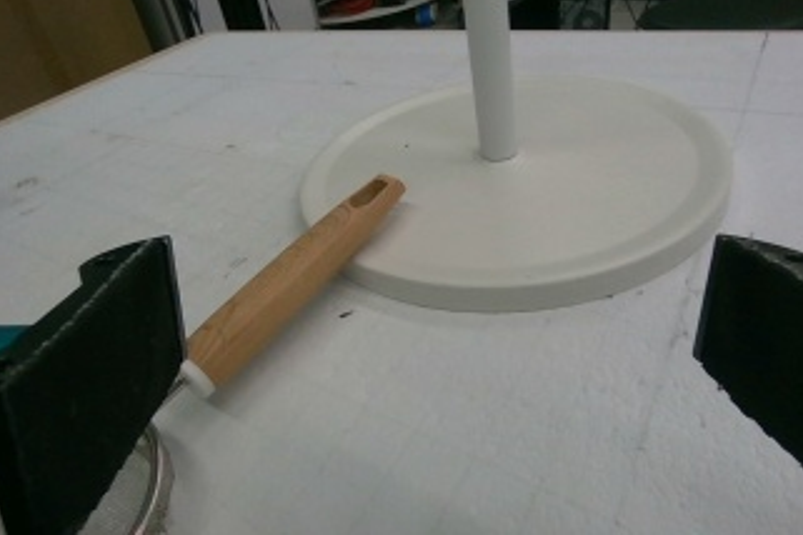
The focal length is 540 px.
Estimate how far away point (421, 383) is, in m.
0.181
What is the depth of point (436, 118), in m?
0.319
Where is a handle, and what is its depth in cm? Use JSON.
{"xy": [233, 333], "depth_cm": 18.2}
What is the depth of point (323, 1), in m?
2.845
